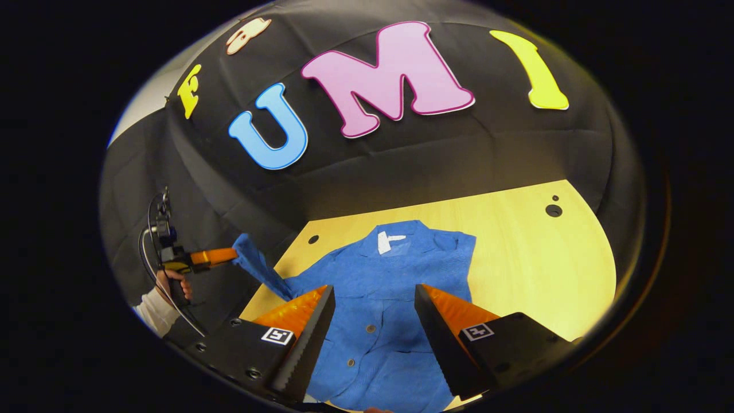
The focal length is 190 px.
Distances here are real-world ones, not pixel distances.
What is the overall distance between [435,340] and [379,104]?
0.49 meters

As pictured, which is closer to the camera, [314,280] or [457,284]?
[457,284]

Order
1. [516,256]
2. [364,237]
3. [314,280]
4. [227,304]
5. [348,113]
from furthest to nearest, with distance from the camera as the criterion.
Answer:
[227,304] → [364,237] → [314,280] → [348,113] → [516,256]

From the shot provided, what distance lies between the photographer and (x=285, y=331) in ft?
0.21

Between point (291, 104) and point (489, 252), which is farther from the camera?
point (291, 104)

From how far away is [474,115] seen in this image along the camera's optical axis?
328 mm

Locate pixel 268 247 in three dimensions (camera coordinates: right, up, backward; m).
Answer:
(-0.578, -0.238, -0.934)

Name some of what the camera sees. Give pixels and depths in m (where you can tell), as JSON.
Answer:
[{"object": "blue jacket", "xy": [379, 310], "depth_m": 0.336}, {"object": "wooden table", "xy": [539, 258]}, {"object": "blue sleeve", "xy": [254, 265]}]

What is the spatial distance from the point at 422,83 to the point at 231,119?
0.65 meters

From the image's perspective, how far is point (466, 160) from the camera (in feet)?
1.44

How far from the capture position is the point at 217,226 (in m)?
0.68

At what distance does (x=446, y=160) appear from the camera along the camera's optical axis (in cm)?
46.1

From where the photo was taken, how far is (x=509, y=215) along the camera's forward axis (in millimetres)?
393

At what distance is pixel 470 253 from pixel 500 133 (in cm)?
34.8

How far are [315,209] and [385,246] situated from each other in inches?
15.88

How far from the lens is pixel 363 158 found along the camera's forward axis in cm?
53.0

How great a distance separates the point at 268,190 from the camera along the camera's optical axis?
74.2 cm

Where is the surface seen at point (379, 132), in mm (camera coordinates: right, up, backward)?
(30, 237, -447)
